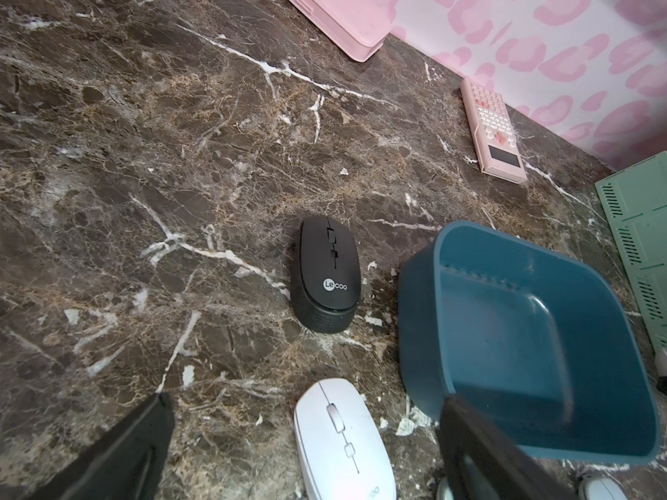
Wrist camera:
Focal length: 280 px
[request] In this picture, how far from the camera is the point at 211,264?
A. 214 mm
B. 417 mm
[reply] A. 214 mm
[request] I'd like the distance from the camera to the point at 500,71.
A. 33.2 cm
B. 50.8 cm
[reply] B. 50.8 cm
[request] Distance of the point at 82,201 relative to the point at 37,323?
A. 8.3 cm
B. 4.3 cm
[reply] A. 8.3 cm
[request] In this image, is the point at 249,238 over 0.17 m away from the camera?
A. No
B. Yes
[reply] B. Yes
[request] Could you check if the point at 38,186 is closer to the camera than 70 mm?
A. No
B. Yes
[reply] A. No
